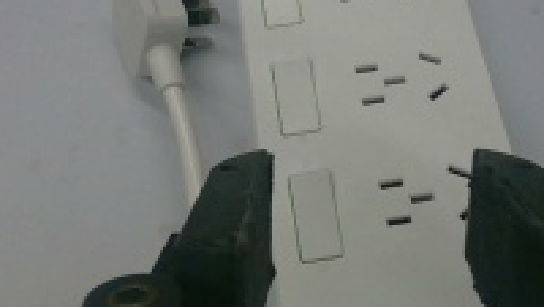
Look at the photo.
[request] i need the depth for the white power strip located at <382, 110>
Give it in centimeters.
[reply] 20.5 cm
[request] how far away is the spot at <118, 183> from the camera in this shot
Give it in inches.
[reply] 9.0 in
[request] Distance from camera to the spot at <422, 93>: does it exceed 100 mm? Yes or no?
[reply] yes
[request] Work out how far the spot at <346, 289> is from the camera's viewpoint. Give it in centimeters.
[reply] 18.2 cm
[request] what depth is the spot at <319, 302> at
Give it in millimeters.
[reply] 181 mm
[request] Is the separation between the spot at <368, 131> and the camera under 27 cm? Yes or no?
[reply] yes
